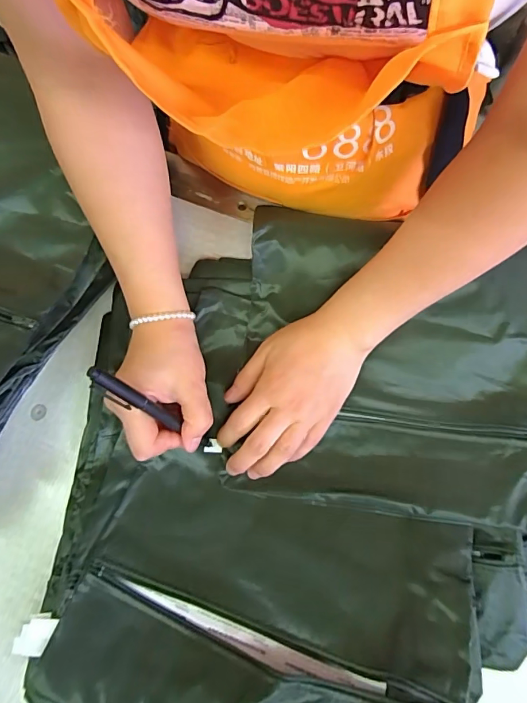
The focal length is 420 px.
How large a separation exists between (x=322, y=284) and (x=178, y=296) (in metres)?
0.123

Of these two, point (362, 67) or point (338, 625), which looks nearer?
point (362, 67)

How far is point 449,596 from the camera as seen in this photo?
12.27 inches

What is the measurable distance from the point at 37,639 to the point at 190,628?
10.4 centimetres

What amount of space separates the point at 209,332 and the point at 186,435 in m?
0.091

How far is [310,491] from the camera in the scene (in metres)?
0.357

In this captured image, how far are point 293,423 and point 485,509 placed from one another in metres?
0.155

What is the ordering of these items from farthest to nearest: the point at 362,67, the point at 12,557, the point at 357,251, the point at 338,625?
1. the point at 12,557
2. the point at 357,251
3. the point at 338,625
4. the point at 362,67

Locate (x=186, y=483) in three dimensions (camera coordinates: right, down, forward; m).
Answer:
(-0.061, 0.102, 0.378)

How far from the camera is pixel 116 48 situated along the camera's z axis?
18.5cm

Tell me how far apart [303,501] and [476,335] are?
19.7 centimetres

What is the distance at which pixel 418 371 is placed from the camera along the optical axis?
1.184ft

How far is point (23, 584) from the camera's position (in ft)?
1.279

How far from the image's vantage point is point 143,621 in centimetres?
33.6

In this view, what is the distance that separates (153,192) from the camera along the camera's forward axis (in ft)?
1.091

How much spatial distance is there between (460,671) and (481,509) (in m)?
0.096

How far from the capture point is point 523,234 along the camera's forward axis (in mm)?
259

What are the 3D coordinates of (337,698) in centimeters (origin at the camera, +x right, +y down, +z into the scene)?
(4.8, 20.6, 29.7)

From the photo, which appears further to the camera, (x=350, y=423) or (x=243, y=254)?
(x=243, y=254)

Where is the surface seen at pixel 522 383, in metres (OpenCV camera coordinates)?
(0.217, 0.024, 0.346)

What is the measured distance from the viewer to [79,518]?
14.73 inches

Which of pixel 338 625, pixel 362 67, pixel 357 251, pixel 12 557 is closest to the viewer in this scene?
pixel 362 67

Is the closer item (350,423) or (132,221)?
(132,221)
